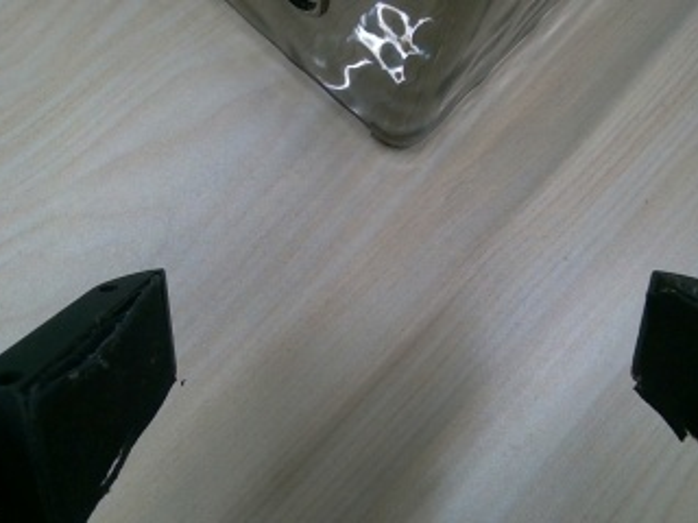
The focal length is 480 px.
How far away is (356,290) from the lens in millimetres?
139

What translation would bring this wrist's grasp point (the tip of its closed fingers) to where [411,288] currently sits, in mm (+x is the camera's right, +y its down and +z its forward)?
(6, 1, 27)

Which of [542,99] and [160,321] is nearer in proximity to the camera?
[160,321]

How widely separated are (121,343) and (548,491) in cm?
12.0

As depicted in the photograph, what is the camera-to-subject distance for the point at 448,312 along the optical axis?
13.9 cm

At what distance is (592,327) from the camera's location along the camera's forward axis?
0.14 metres

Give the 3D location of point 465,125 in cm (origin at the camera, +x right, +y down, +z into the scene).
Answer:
(3.7, -4.4, 15.1)

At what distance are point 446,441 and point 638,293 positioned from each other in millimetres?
75

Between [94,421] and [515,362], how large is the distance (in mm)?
110

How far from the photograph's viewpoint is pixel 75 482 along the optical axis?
0.209 feet

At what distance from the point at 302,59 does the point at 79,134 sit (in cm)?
7.1

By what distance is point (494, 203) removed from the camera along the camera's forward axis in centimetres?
14.6

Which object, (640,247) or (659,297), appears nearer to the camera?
(659,297)

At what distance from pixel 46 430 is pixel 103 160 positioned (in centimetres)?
10.6

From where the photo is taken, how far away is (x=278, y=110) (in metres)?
0.15

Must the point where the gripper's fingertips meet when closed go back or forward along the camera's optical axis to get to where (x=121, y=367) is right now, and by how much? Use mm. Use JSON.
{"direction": "back", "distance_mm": 41}

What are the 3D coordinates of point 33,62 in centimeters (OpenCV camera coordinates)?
(-9.8, -6.2, 14.9)

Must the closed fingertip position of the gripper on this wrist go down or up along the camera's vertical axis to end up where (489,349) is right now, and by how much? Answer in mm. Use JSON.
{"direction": "down", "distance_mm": 18}

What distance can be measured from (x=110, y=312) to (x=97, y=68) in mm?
111

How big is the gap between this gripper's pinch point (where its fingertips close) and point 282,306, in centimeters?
4.0

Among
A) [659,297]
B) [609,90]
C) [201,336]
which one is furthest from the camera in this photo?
[609,90]

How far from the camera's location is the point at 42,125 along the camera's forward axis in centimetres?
14.5

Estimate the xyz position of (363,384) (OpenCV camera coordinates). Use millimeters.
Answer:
(4, 35, 134)

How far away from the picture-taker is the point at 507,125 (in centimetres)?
15.1

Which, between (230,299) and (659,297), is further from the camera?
(230,299)

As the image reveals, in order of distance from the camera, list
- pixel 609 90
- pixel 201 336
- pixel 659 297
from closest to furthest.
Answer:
1. pixel 659 297
2. pixel 201 336
3. pixel 609 90

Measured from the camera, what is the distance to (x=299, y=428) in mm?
131
